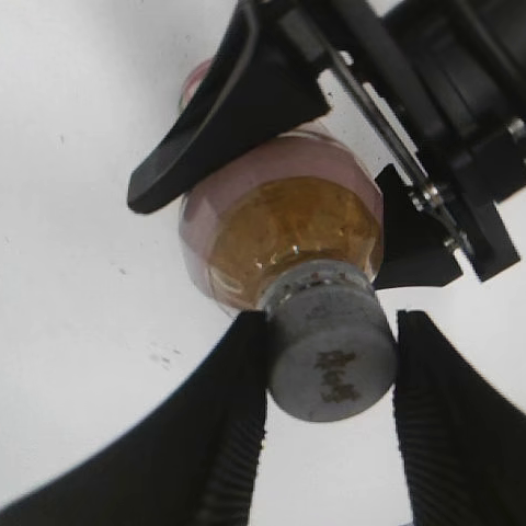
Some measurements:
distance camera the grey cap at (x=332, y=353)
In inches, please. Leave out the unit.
4

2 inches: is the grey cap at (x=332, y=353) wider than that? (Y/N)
N

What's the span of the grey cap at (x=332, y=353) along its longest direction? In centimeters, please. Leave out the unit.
3

